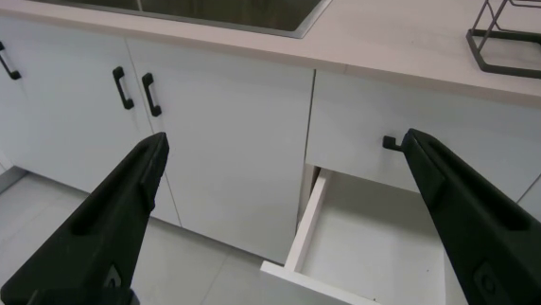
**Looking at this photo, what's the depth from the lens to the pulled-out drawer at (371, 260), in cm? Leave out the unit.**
67.6

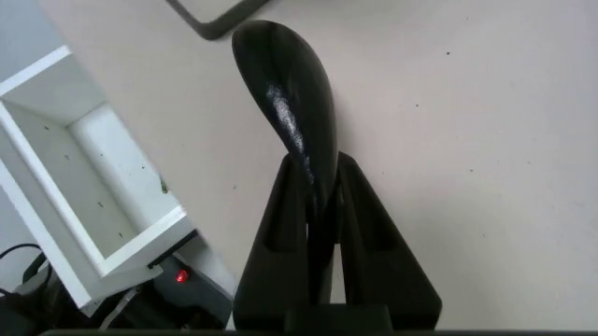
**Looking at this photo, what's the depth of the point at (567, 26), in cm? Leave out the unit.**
17.1

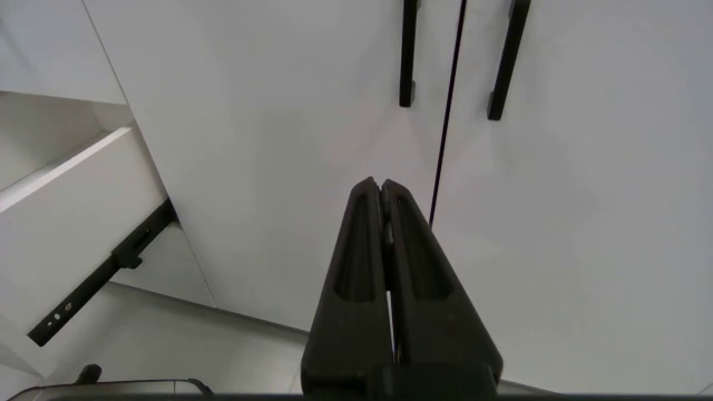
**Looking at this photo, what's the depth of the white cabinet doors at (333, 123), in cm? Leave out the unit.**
40.1

